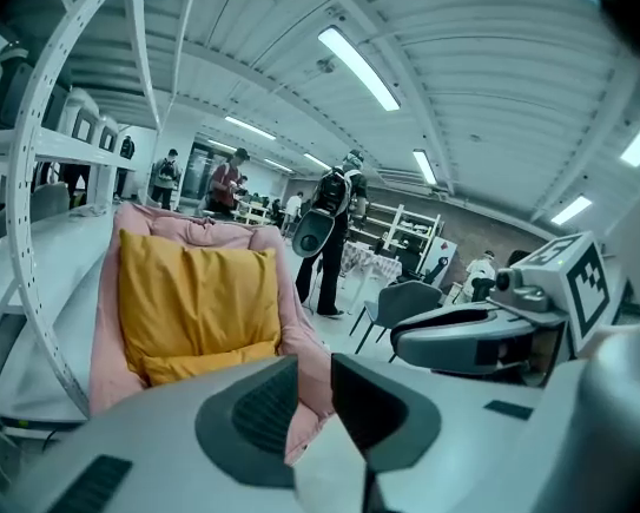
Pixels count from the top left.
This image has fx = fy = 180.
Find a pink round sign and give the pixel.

Pink round sign not found.

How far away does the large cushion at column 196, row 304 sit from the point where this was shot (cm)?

38

